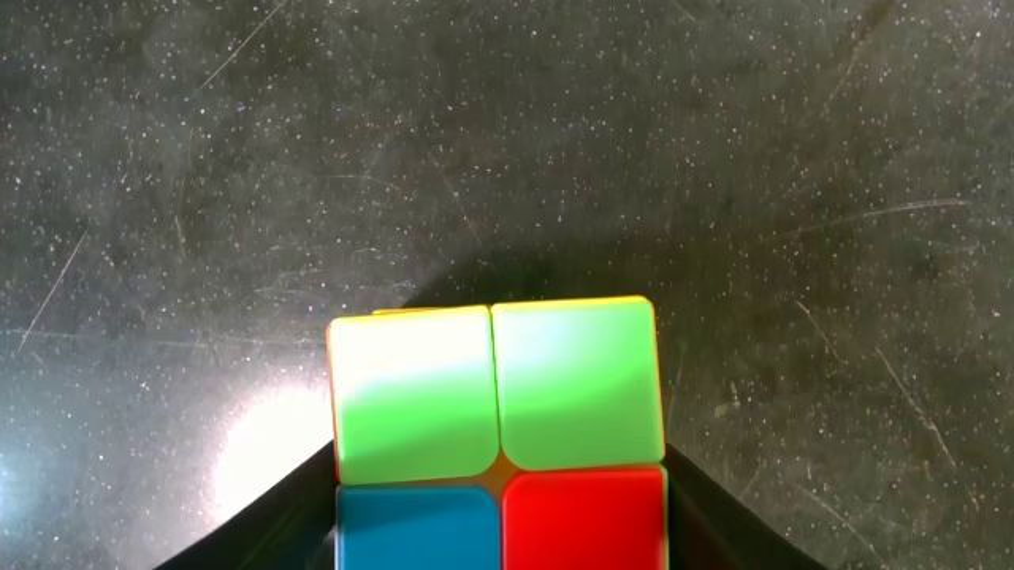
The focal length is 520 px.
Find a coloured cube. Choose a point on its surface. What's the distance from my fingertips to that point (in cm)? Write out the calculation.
Where the fingertips would meet: at (505, 449), depth ≈ 9.9 cm
Coloured cube: at (582, 515), depth ≈ 7.7 cm
Ahead = object depth - fingertip depth = 7.7 - 9.9 = -2.2 cm
Right of the fingertips ≈ 1.1 cm
Down from the fingertips ≈ 0.3 cm
Straight-line distance = sqrt(ahead^2 + right^2 + down^2) = sqrt((-2.2)^2 + 1.1^2 + 0.3^2) = 2.5 cm
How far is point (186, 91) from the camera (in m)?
0.131
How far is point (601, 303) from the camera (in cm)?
8.2
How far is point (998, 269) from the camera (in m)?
0.130
